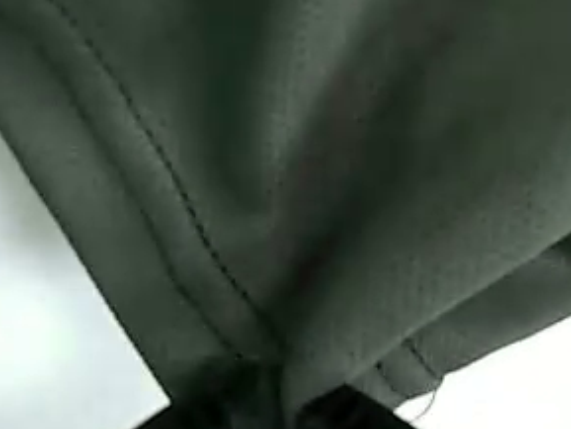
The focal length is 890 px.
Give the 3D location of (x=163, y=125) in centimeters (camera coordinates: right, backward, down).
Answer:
(-1.9, -14.2, -1.4)

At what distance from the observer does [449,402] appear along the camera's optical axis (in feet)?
0.627

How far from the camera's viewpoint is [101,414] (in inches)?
7.08

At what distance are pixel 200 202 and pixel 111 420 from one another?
0.061 meters

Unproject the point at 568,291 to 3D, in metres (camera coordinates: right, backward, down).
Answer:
(0.053, -0.166, 0.015)

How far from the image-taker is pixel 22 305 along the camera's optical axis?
164 mm

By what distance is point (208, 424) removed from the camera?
0.378 ft

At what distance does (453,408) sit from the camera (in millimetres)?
192

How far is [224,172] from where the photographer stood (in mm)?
143

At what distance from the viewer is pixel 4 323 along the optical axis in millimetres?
165

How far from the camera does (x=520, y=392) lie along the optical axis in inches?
7.55

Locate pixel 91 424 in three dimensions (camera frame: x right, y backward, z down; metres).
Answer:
(-0.039, -0.181, 0.042)

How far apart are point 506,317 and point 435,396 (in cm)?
3.3

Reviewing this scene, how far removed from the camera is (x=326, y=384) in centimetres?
12.7
